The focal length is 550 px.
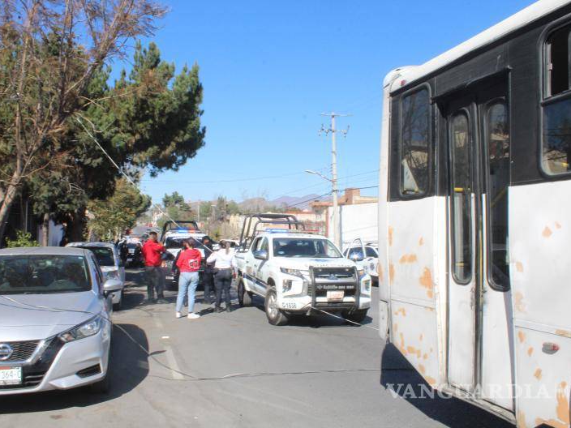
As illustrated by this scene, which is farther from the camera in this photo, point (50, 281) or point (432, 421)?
point (50, 281)

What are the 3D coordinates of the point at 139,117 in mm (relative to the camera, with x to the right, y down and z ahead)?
(-5017, -3321, 18895)

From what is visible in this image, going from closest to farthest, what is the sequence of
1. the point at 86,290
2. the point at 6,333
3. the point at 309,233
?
the point at 6,333, the point at 86,290, the point at 309,233

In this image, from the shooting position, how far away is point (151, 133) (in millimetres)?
19368

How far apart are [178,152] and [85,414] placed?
1684 cm

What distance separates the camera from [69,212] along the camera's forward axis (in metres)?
20.5

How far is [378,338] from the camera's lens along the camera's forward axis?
10.1 m

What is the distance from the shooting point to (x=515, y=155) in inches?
158

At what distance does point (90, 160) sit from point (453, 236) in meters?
15.5

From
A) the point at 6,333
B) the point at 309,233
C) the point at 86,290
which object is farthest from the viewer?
the point at 309,233

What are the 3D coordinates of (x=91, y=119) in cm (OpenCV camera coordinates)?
(-596, -290, 1692)

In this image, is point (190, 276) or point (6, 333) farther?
point (190, 276)

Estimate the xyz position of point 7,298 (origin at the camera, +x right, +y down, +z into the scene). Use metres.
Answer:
(-3.23, 0.99, 6.40)

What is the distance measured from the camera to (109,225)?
35.2 m

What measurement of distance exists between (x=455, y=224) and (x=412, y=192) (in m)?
0.62

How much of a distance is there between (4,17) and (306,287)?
8243 mm

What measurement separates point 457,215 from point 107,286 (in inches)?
181

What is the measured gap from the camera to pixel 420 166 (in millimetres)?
5191

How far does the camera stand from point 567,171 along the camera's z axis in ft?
11.7

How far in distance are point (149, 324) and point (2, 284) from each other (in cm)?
478

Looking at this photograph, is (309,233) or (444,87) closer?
(444,87)

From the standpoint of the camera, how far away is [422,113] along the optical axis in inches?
207

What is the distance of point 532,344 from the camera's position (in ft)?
12.2
